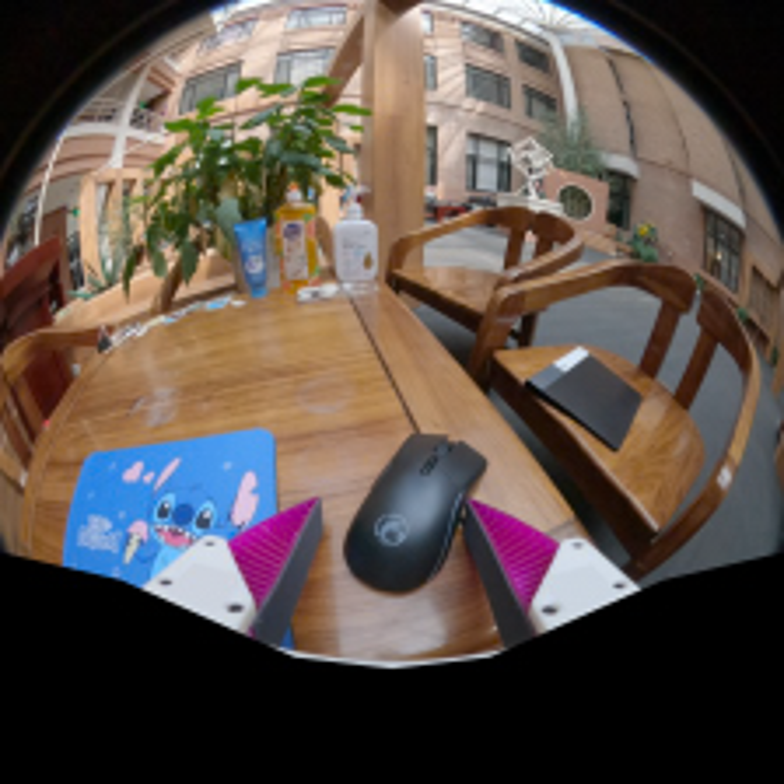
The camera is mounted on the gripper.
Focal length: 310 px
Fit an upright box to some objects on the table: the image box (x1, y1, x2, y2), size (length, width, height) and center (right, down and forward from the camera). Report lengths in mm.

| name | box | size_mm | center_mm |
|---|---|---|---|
| black computer mouse | [343, 434, 486, 592] | [105, 57, 38] | [15, 75, 181] |

